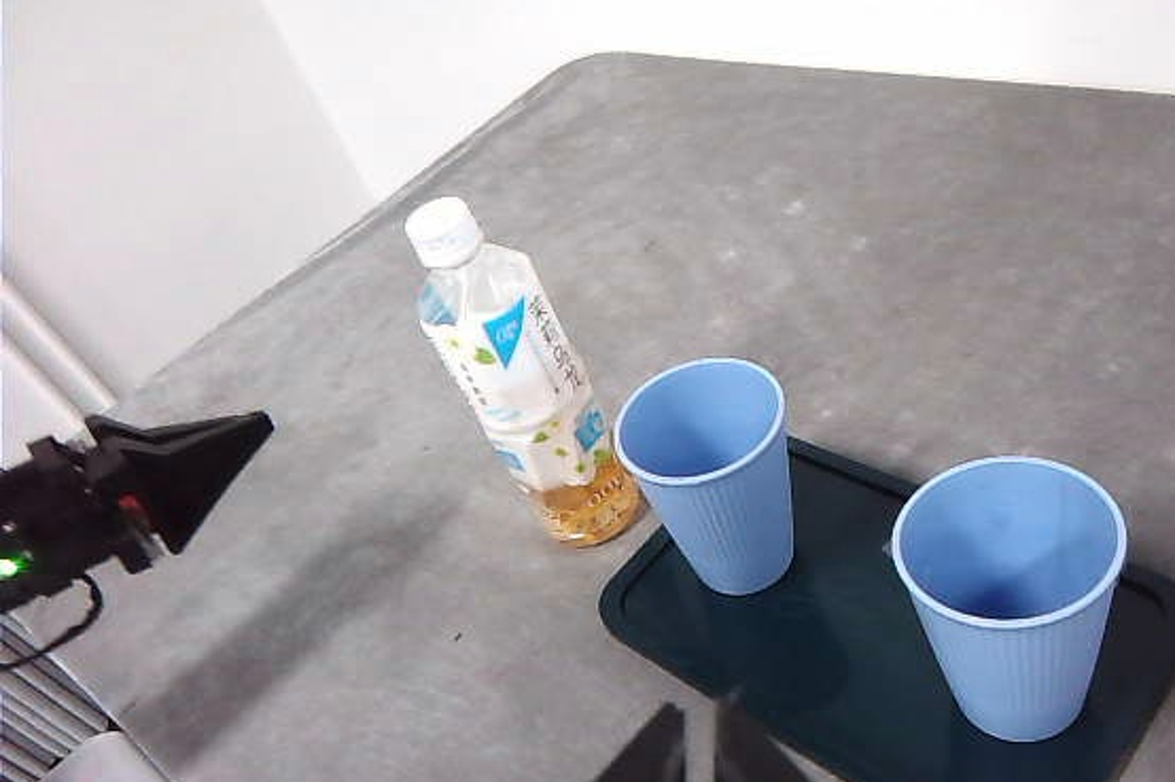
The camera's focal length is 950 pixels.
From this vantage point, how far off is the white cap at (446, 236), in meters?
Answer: 0.428 m.
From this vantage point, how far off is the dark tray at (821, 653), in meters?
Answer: 0.465 m.
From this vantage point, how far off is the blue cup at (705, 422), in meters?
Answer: 0.485 m.
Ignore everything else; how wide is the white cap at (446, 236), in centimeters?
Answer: 3.0 cm.
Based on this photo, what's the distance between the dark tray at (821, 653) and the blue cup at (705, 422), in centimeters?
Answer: 12.9 cm.
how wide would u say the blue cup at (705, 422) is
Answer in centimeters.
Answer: 7.2 cm.
